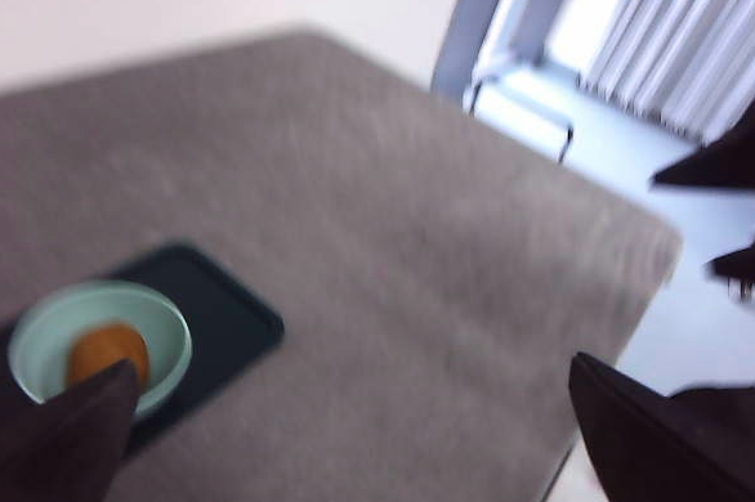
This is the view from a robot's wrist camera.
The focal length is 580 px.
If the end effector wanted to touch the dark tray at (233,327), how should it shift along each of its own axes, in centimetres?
left: 11.5 cm, down: 20.3 cm, forward: 37.5 cm
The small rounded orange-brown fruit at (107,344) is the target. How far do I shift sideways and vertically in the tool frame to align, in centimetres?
left: 19.0 cm, down: 16.5 cm
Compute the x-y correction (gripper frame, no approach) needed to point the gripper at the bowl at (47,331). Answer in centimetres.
left: 24.1 cm, down: 16.1 cm
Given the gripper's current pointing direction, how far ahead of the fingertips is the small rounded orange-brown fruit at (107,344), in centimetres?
~28.2 cm
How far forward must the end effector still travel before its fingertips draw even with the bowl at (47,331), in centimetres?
~29.6 cm
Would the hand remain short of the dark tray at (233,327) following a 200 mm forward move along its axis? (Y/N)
Y
